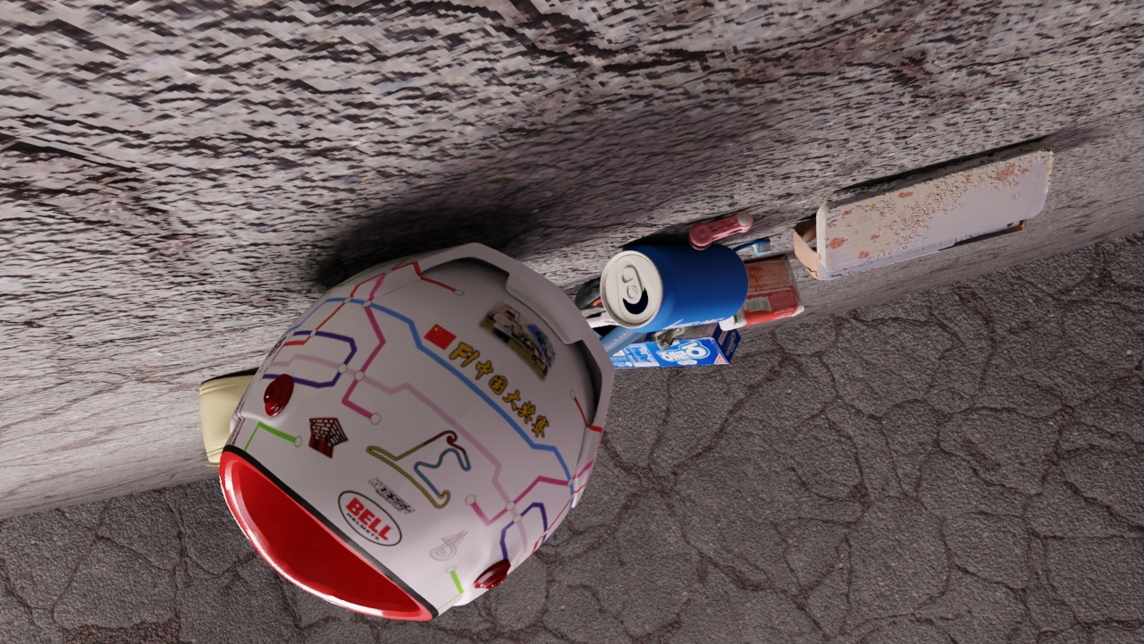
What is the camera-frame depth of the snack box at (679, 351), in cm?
123.0
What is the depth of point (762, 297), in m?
1.01
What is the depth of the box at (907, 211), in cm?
78.3
